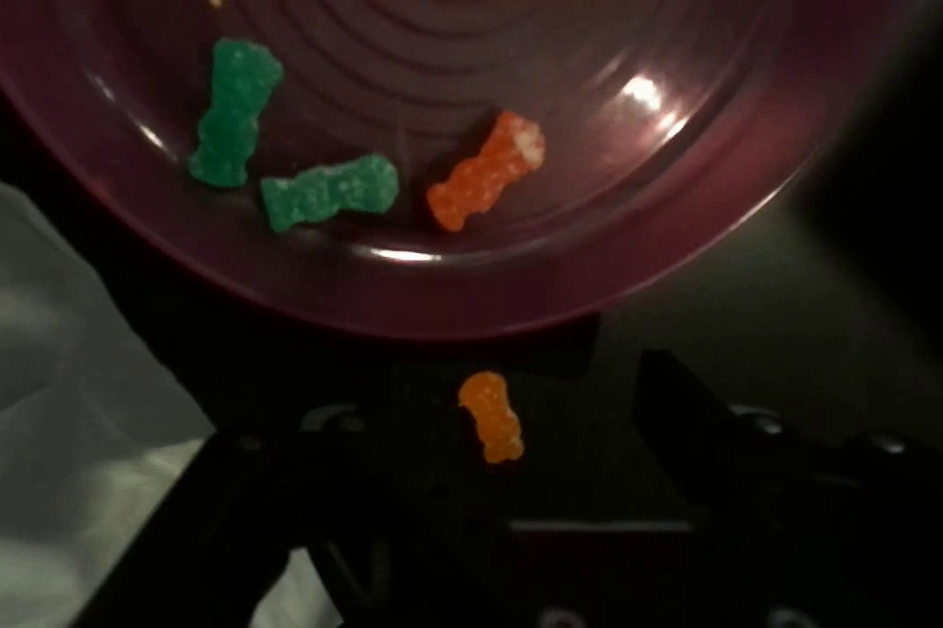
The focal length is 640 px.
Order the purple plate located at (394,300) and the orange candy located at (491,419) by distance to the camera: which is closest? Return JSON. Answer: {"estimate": "purple plate"}
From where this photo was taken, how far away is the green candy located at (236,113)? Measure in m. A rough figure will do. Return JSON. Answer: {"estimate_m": 0.13}
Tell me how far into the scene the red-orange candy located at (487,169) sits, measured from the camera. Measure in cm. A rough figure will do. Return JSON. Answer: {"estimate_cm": 14}
